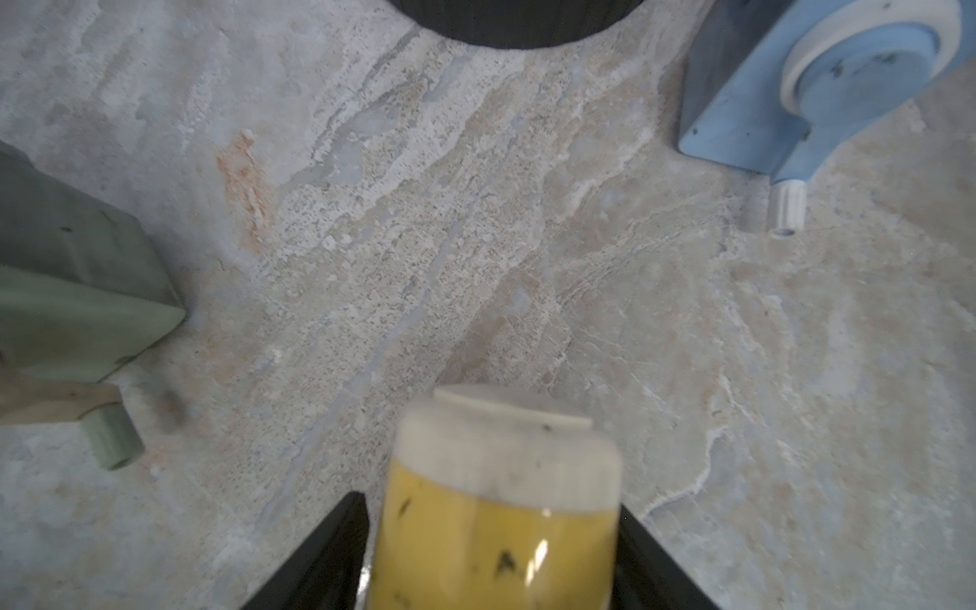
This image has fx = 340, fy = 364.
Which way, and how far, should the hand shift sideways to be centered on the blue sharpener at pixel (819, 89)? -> right by 100 mm
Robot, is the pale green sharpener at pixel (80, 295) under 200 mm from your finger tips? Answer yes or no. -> yes
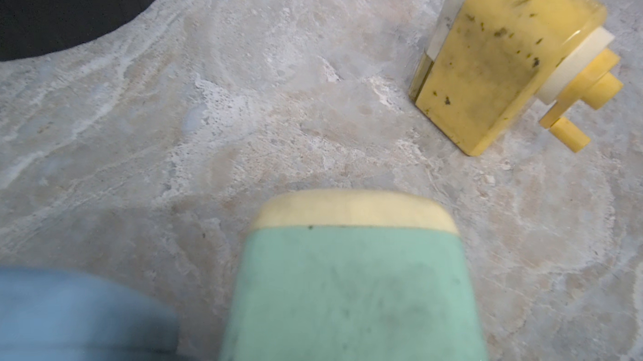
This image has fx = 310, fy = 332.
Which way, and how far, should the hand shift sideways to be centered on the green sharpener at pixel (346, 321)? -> left by 1 mm
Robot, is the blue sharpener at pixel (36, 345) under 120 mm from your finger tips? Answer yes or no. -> yes
